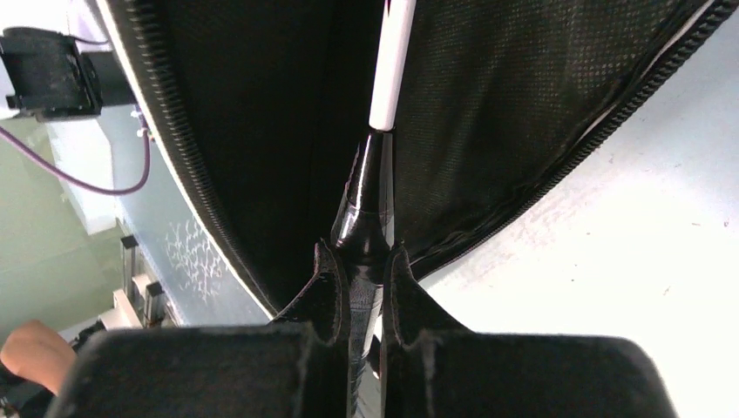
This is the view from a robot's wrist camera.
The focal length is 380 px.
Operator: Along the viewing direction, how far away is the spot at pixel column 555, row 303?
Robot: Approximately 0.205 meters.
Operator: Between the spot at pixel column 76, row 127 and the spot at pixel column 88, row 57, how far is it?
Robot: Close to 0.391 meters.
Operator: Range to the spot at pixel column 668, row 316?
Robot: Looks like 0.169 meters.
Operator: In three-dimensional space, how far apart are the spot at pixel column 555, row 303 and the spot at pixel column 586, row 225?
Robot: Around 0.050 meters.
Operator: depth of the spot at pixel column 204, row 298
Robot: The depth is 0.604 meters.
